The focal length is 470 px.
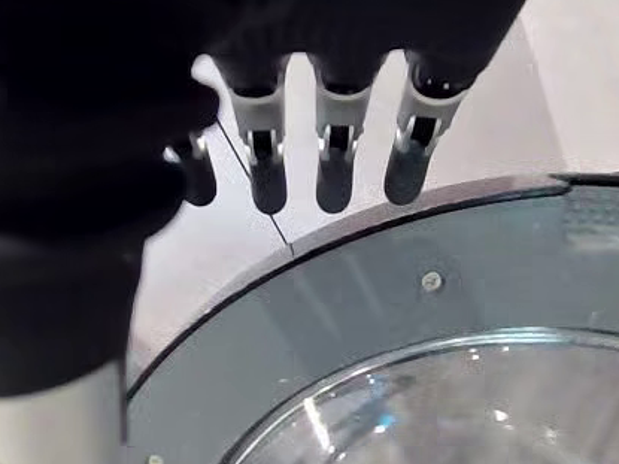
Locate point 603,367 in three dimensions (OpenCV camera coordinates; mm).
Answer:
(105, 48, 158)

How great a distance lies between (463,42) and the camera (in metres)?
0.09

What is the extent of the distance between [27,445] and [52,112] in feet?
0.17

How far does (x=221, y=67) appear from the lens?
0.12 meters

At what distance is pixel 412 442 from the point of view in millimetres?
171

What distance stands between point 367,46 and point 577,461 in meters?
0.17

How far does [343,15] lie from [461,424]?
0.493 ft

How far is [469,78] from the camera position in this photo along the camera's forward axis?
0.362 feet

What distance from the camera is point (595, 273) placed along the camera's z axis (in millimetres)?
150

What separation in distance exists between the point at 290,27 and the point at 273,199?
132mm

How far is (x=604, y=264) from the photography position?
14.9cm

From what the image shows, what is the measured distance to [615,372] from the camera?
0.16 m

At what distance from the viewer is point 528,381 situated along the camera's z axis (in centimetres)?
16.2

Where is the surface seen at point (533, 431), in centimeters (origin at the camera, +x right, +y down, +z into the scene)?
(8.6, 7.6, 16.6)

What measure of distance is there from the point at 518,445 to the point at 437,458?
1.23 inches

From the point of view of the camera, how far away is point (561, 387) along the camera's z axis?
16.1cm

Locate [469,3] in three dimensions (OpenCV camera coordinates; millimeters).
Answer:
(25, -35, 79)
